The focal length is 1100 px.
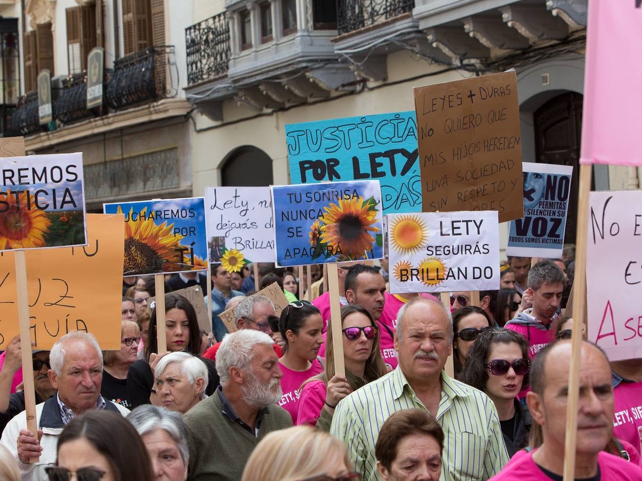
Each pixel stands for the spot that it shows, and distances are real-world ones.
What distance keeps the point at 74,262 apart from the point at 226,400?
5.99ft

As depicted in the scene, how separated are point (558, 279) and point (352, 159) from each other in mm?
2011

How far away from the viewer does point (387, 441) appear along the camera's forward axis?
13.5 ft

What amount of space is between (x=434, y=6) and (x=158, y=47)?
32.9 feet

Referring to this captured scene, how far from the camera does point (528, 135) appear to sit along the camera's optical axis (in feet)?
49.4

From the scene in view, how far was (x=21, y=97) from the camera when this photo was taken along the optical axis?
102 ft

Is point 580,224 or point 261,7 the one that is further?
point 261,7

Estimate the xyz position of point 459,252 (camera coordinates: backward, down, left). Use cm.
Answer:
(-660, 7, -83)

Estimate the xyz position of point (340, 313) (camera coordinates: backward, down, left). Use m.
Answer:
(-5.72, 0.38, -0.10)

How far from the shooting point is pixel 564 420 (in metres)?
3.23

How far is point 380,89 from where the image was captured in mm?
17451

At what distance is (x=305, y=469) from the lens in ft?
10.0

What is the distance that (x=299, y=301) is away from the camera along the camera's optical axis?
658cm

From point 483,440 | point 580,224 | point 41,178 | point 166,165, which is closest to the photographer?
point 580,224

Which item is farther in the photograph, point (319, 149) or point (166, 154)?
point (166, 154)

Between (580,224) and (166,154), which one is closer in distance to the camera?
(580,224)

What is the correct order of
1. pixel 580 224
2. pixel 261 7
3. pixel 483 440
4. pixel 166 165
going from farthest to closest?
pixel 166 165, pixel 261 7, pixel 483 440, pixel 580 224

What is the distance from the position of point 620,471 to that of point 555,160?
37.9ft

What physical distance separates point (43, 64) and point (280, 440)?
2809cm

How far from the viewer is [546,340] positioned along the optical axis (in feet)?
23.2

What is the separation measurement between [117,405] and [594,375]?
2964mm

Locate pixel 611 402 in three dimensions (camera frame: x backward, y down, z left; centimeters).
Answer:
(-329, 48, -86)

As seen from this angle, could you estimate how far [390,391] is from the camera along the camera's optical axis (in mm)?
4621
